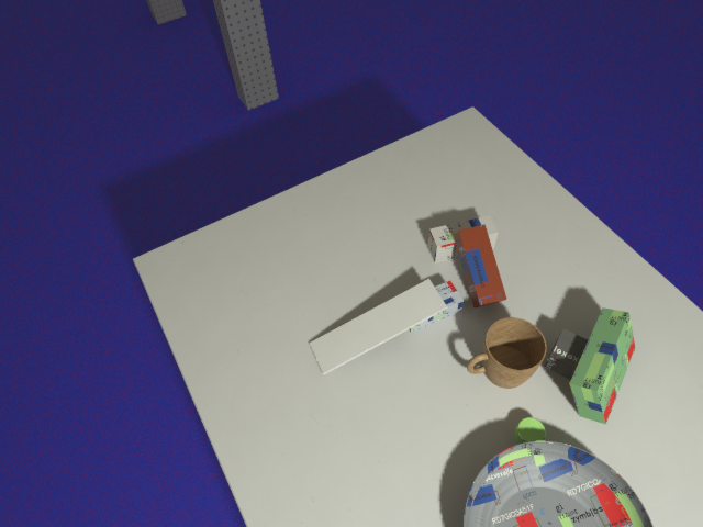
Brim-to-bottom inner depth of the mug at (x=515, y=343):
0.077 meters
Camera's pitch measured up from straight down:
35°
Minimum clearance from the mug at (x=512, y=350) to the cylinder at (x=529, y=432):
0.050 meters
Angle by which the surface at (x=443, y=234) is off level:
0°
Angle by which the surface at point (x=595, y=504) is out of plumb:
63°
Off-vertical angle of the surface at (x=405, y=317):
77°
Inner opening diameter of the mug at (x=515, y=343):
0.081 meters
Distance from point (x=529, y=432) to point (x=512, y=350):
0.136 meters
